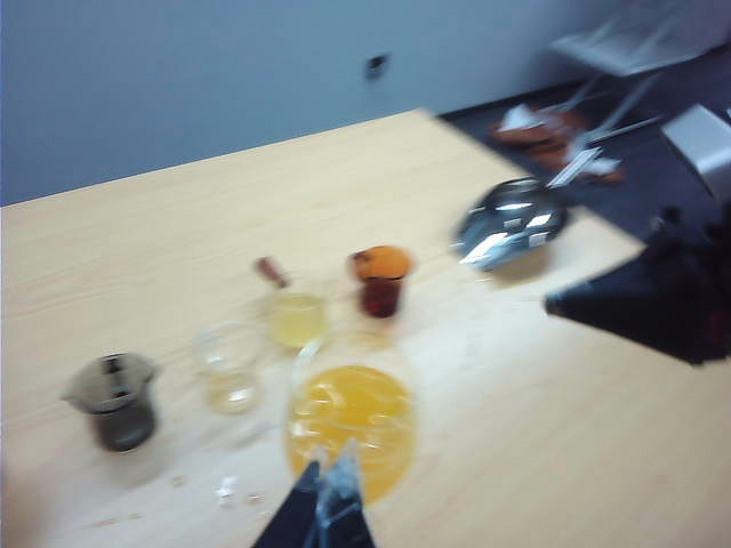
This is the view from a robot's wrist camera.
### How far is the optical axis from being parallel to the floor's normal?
Roughly 49 deg

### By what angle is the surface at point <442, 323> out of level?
Roughly 0 deg

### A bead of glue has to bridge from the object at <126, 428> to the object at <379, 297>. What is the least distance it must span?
Roughly 9 inches

